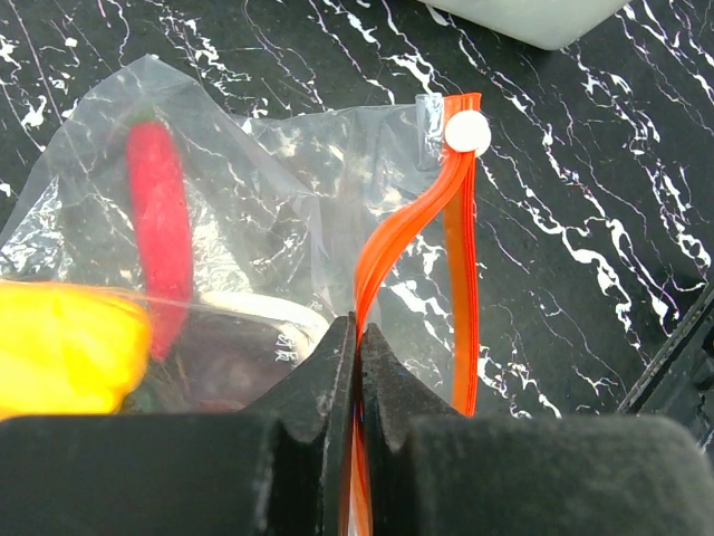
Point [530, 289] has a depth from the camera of 37.2 cm.
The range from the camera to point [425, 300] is 34.3 cm.
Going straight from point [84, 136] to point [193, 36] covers 10.1 cm.
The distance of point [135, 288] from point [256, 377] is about 8.9 cm.
